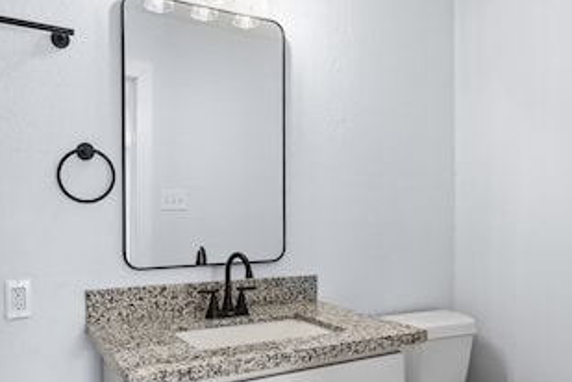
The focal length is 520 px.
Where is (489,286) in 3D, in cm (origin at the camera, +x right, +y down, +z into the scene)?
(88, 42, 227)

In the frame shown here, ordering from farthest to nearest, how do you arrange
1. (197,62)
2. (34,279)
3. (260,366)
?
(197,62)
(34,279)
(260,366)

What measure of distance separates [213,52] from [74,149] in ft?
1.92

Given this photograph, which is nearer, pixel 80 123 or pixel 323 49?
pixel 80 123

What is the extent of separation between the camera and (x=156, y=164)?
5.57 feet

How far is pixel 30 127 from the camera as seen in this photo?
1.51 m

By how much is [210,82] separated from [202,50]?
0.11 m

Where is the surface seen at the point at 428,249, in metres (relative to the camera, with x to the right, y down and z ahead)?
(0.63, 0.27, 2.34)

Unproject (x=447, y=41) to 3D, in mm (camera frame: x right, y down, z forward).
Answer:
(730, -671, 2475)

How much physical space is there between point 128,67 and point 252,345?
3.13 feet

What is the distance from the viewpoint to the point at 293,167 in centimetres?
200

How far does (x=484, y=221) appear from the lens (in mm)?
2322

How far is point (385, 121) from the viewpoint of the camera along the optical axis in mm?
2249

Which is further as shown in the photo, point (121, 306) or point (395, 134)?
point (395, 134)

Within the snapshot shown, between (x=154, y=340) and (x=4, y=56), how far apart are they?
0.91 metres

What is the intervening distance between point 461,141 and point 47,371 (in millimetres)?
1946

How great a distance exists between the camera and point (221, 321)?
5.39 feet

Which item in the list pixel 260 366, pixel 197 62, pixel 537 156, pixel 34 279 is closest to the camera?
pixel 260 366

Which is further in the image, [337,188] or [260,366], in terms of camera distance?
[337,188]

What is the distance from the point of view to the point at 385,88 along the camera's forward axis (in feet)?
7.41

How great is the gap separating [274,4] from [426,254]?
123cm

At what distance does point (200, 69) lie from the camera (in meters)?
1.81

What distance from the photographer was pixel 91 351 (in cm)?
156
